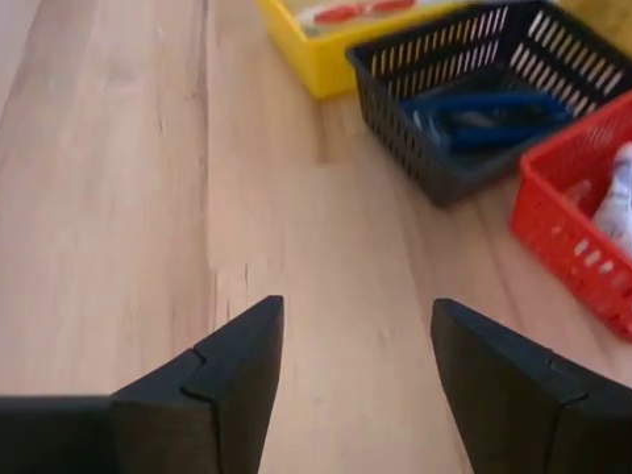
### From the point of view of a person staring straight into this camera, is the black basket at pixel (502, 46) toward their right or left?
Options: left | right
left

### Would tapping the black basket at pixel (502, 46) from the left move it closer to the middle of the image?
Options: yes | no
no

